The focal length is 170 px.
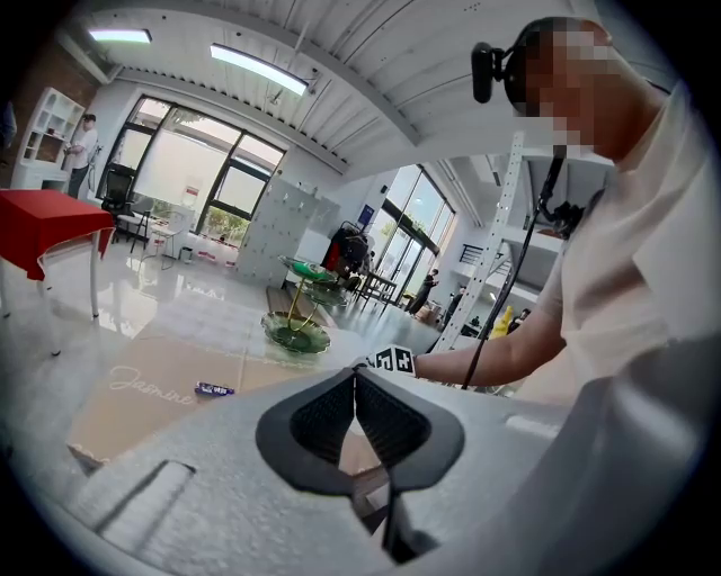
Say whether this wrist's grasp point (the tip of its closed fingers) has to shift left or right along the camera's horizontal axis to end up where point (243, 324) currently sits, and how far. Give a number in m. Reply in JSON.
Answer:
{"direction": "left", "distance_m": 0.388}

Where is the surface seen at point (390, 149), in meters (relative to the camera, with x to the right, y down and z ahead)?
(0.501, -2.041, 2.121)

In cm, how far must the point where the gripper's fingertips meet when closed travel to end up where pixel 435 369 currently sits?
33.9

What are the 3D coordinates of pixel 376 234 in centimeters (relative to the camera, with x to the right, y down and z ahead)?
(54.1, -138.1, 447.9)

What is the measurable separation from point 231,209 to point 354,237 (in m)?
2.475

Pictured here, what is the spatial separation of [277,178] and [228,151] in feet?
4.542

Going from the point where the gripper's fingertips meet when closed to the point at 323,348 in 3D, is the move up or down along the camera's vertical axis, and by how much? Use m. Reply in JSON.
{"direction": "down", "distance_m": 0.160}

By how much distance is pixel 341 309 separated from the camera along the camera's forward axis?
319.3 cm

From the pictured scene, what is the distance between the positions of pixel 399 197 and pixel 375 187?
99.3cm

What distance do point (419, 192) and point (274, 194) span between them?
4.167 m

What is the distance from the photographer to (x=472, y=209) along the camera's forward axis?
5151mm

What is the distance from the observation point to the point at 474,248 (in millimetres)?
5635

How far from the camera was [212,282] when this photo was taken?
2065 millimetres

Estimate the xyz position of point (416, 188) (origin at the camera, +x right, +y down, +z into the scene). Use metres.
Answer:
(1.774, -2.906, 4.539)

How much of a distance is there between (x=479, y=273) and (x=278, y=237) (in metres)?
2.918

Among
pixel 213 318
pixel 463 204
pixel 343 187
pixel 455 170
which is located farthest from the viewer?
pixel 463 204

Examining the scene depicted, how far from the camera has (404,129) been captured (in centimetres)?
151.0

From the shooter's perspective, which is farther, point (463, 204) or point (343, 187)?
point (463, 204)

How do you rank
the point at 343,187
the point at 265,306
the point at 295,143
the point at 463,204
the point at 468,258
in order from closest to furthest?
the point at 265,306, the point at 295,143, the point at 343,187, the point at 463,204, the point at 468,258

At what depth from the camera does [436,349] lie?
1.860 feet

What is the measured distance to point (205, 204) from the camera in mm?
2350

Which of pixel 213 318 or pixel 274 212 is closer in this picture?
pixel 213 318

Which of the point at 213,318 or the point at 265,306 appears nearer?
the point at 213,318

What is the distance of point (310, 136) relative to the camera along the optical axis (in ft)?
8.299

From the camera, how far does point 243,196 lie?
8.928ft

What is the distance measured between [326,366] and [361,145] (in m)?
3.211

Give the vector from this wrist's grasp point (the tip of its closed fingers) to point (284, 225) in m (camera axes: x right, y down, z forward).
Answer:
(-1.236, -1.076, 2.580)
